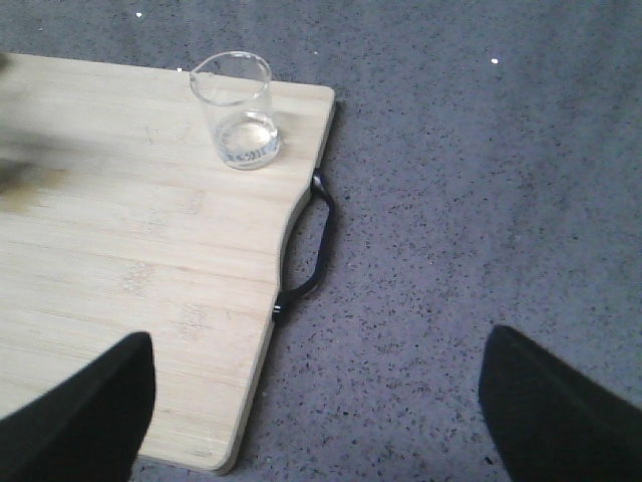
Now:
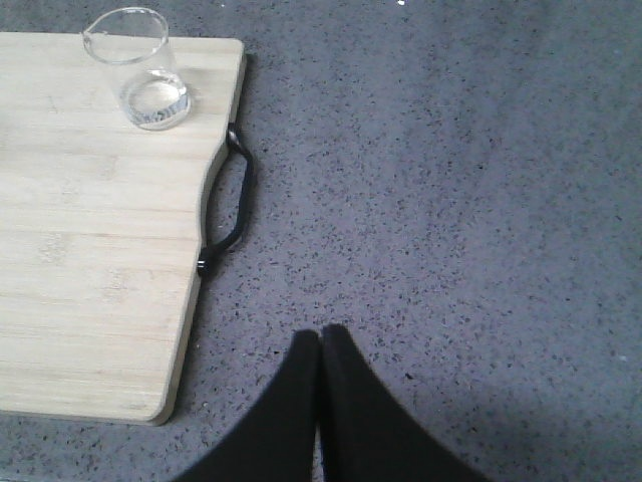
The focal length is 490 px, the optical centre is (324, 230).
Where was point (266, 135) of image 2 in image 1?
[349, 182]
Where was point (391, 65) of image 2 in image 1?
[481, 123]
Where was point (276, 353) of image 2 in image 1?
[345, 414]
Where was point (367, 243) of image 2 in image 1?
[448, 306]
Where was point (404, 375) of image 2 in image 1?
[484, 458]
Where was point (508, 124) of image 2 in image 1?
[606, 194]
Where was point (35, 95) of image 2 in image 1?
[134, 126]
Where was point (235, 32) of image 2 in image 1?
[325, 79]
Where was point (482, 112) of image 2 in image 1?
[577, 179]
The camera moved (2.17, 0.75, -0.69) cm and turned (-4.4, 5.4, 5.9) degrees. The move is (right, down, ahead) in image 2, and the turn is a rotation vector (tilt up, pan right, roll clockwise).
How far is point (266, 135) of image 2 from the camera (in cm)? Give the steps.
In image 1: (349, 182)
Lens distortion: small
With the camera's turn undone = (349, 182) rotated by (4.4, -5.4, -5.9) degrees = (296, 144)
Parallax in x = 296 - 266 = 30 px
Pixels from centre = 296 - 324 = -28 px
Depth = (focal length * move right - pixels from centre * move ahead) / parallax = (490 * 2.17 - (-28) * (-0.69)) / 30 = (1063.3 - 19.32) / 30 = 1043.98 / 30 = 34.8 cm
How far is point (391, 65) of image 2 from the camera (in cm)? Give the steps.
In image 1: (481, 123)
Lens distortion: small
With the camera's turn undone = (481, 123) rotated by (4.4, -5.4, -5.9) degrees = (421, 73)
Parallax in x = 421 - 391 = 30 px
Pixels from centre = 421 - 324 = 97 px
Depth = (focal length * move right - pixels from centre * move ahead) / parallax = (490 * 2.17 - 97 * (-0.69)) / 30 = (1063.3 - (-66.93)) / 30 = 1130.23 / 30 = 37.7 cm
